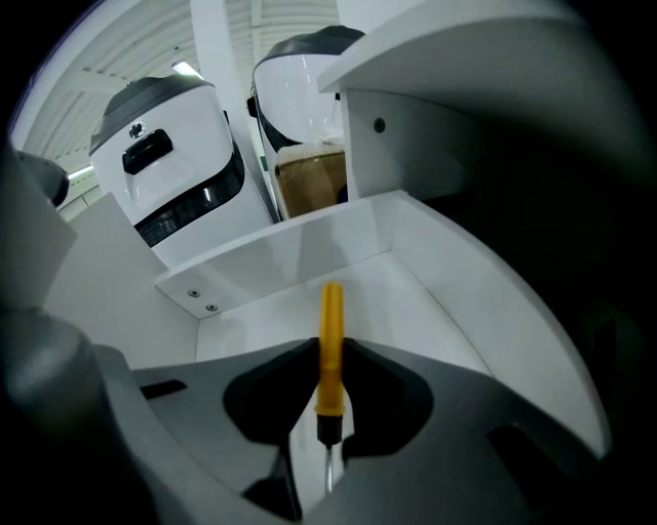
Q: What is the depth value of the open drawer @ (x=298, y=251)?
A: 16.7 cm
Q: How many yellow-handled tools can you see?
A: Just one.
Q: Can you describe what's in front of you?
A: A tool with a yellow and black handle and a metal shaft is between my dark gripper fingers, above a white, open box-like compartment. Behind it are white machines with dark grey tops and black panels, along with a brown box-like object. A white ribbed ceiling with lights is visible in the background.
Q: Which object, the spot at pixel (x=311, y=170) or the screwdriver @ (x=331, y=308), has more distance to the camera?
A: the spot at pixel (x=311, y=170)
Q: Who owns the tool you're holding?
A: Can't tell from the photo.
